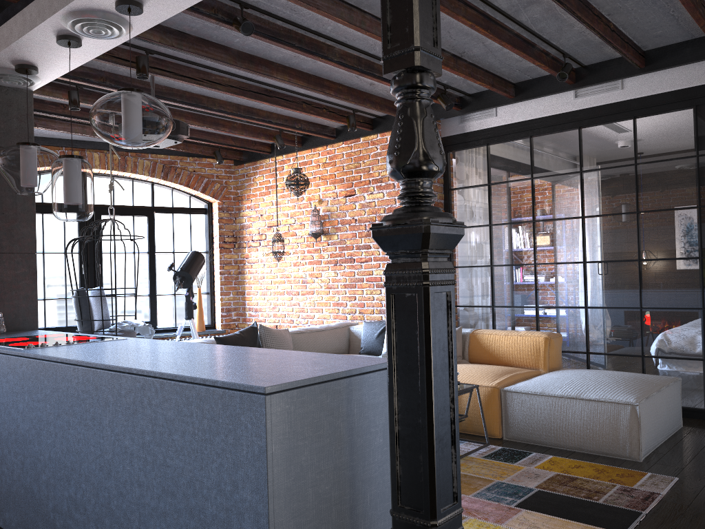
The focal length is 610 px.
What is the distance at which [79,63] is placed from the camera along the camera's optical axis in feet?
11.7

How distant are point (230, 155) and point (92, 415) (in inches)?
217

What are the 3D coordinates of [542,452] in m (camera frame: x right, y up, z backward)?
(1.18, -1.14, -3.79)

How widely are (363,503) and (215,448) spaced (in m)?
0.49

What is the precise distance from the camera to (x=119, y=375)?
2103 mm

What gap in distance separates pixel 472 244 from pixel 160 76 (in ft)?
10.1

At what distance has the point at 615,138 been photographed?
489cm

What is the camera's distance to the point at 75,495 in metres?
2.33

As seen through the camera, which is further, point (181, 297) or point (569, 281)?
point (181, 297)

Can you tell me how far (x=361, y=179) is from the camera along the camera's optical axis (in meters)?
6.36

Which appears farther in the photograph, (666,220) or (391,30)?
(666,220)

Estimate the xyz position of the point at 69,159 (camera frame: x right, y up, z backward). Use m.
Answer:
(-1.44, 0.55, -3.11)

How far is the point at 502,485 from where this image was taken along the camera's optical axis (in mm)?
3193

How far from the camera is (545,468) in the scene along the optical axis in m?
3.46

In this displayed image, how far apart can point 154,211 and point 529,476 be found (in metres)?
5.64

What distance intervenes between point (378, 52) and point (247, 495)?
350 centimetres

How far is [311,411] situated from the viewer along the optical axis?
173 cm

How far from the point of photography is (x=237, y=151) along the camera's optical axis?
7.47m

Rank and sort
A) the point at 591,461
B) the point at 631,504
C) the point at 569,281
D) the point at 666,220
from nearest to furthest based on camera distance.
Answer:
the point at 631,504 → the point at 591,461 → the point at 666,220 → the point at 569,281

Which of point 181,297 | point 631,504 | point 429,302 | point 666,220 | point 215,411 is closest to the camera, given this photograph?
point 429,302

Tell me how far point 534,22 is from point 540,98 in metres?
1.41

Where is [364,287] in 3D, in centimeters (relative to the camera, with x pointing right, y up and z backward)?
(13, -20, -634)

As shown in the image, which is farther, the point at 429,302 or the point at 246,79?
the point at 246,79
